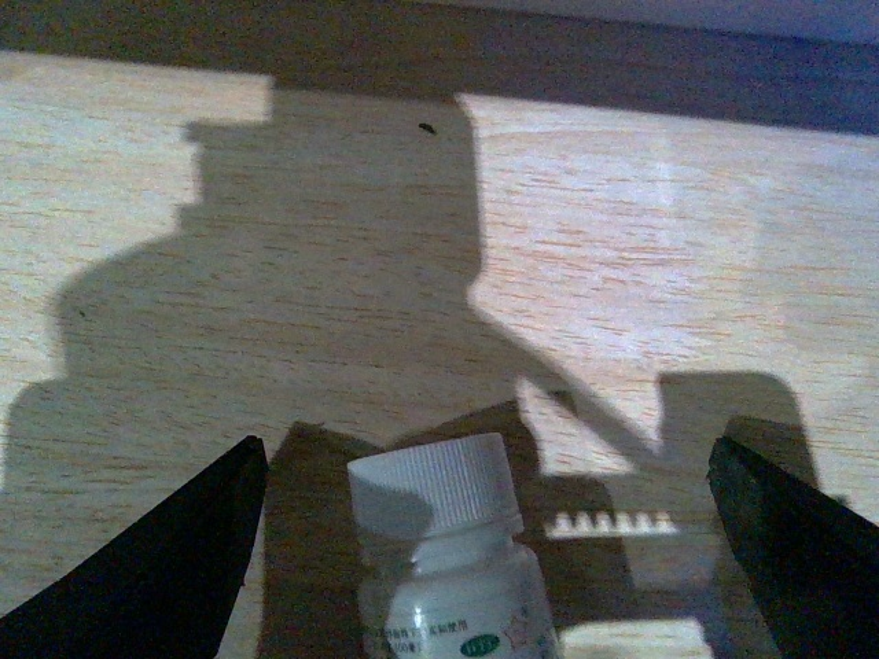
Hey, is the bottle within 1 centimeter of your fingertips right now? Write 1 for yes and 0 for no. 0
